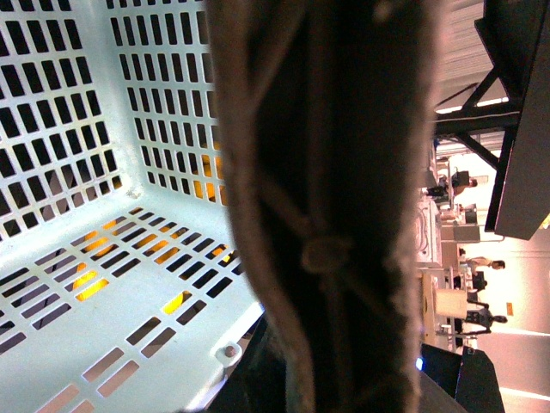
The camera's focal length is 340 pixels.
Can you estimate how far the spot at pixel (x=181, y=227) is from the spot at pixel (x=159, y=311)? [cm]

My estimate is 9.2 centimetres.

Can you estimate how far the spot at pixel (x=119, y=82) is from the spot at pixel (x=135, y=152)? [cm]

My estimate is 6.6 centimetres.

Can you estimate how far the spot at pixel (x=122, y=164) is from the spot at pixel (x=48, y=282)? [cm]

My estimate is 12.6 centimetres.

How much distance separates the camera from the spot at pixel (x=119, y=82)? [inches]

The spot at pixel (x=119, y=82) sits about 11.7 inches away.

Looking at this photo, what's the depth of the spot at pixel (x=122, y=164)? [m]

0.333 metres.

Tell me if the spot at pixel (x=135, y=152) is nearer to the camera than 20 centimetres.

No.

